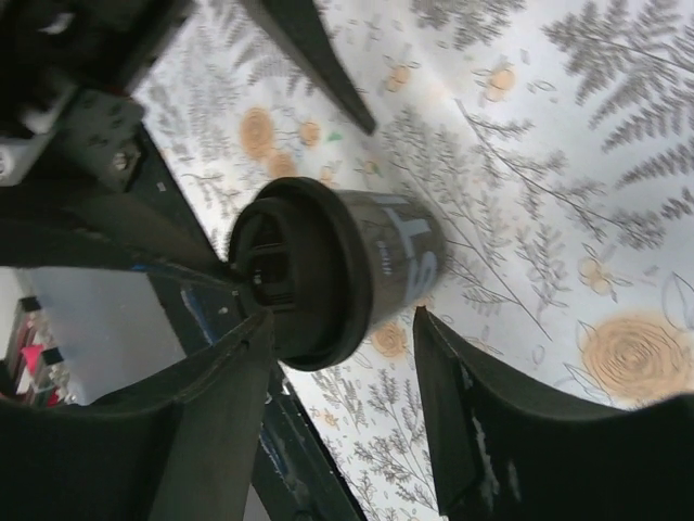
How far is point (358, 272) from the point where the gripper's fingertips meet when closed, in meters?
0.02

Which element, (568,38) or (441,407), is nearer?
(441,407)

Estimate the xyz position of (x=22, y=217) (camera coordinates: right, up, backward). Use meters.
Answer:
(-0.096, 0.014, -0.125)

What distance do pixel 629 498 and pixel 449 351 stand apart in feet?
0.21

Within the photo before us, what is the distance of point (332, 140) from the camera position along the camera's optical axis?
0.957 ft

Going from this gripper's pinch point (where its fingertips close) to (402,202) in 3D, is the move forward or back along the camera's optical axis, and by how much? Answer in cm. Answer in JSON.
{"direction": "forward", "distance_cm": 8.2}

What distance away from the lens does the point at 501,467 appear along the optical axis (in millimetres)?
66

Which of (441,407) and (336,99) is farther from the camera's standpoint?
(336,99)

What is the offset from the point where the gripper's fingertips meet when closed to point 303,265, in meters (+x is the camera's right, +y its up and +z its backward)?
(-0.015, 0.019, -0.012)

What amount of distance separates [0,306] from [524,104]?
1088mm

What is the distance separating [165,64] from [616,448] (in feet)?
1.49

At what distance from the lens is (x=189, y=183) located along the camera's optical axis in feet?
1.32

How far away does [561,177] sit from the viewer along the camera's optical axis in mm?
210

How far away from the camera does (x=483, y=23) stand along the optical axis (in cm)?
21.9

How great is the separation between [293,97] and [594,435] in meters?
0.30

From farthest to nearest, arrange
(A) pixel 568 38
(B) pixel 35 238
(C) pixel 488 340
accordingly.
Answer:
(C) pixel 488 340, (A) pixel 568 38, (B) pixel 35 238

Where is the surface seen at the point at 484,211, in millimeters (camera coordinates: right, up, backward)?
(76, 30, -236)

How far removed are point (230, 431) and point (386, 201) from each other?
0.473 ft

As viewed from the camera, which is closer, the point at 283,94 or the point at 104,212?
the point at 104,212

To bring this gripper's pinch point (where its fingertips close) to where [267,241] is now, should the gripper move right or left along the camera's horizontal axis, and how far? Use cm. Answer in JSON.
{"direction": "left", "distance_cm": 3.3}

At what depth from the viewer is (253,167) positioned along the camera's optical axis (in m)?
0.34

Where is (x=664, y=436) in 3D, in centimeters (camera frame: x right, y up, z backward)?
(2.8, -1.5, -3.7)

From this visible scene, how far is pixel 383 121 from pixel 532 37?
9.3cm

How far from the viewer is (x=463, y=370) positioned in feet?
0.30

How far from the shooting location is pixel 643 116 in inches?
7.29

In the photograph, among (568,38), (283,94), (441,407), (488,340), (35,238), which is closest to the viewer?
(441,407)

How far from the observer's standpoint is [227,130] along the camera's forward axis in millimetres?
357
